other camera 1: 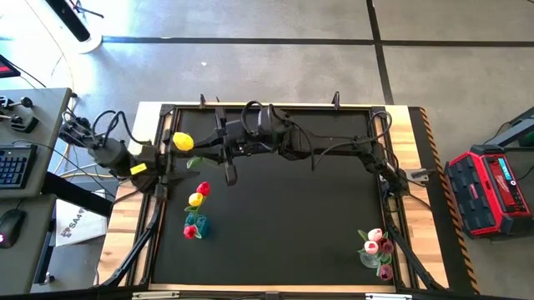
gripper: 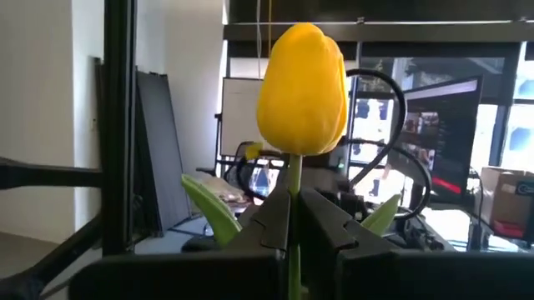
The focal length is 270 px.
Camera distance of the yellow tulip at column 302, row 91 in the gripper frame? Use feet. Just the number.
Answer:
0.3
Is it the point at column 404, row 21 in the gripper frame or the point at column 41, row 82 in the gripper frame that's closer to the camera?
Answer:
point at column 41, row 82 in the gripper frame
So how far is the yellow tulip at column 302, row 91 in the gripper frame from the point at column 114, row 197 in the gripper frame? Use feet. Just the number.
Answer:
1.4
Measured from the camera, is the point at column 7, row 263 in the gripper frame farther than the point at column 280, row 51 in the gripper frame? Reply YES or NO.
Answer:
YES.
